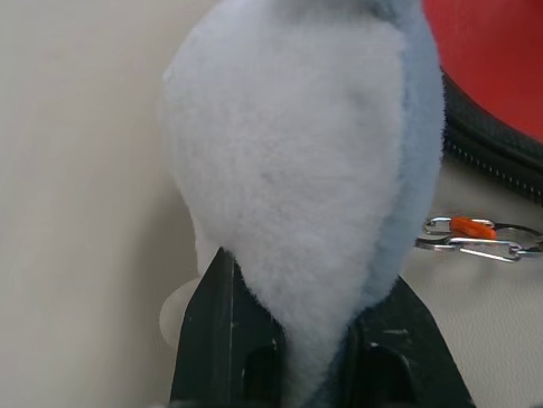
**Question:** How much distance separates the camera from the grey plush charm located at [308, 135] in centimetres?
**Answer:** 6.2 cm, roughly.

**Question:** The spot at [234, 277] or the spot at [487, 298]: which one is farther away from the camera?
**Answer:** I'd go with the spot at [487, 298].

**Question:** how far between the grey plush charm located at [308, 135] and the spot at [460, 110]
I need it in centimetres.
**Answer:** It comes to 8.5 cm.

